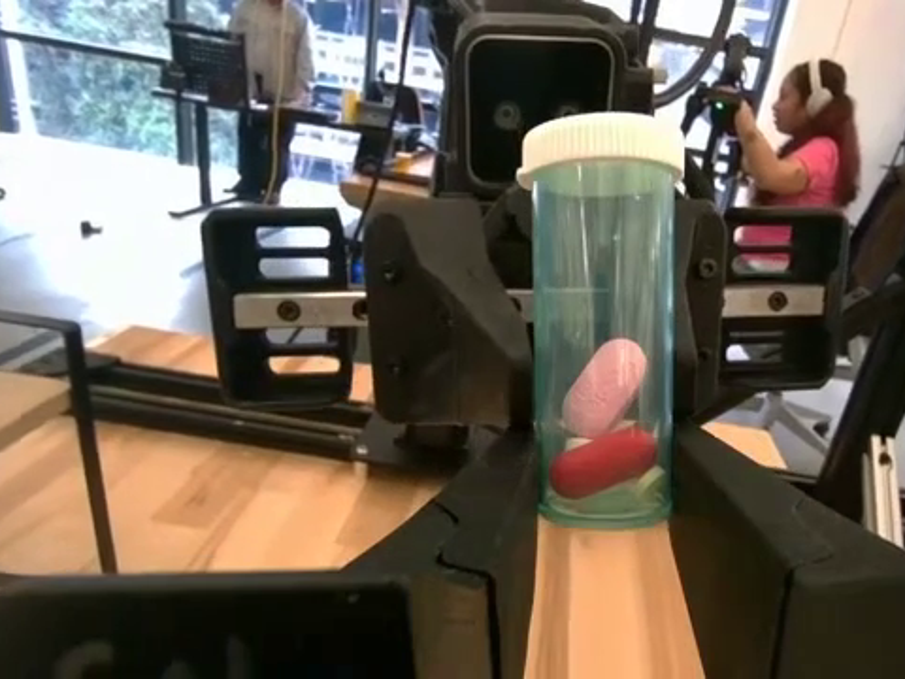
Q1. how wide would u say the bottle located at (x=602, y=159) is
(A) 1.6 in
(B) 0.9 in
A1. (B)

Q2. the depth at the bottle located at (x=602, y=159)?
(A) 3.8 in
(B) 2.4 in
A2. (A)

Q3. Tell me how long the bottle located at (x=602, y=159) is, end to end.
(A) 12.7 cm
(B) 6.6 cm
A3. (B)

